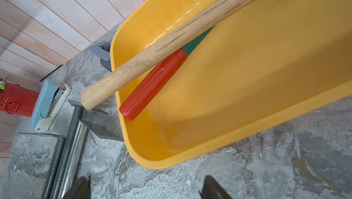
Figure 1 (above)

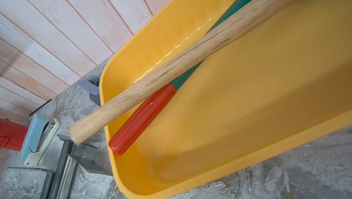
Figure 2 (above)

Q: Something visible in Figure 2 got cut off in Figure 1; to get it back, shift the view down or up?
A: up
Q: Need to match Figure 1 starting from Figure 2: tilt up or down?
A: down
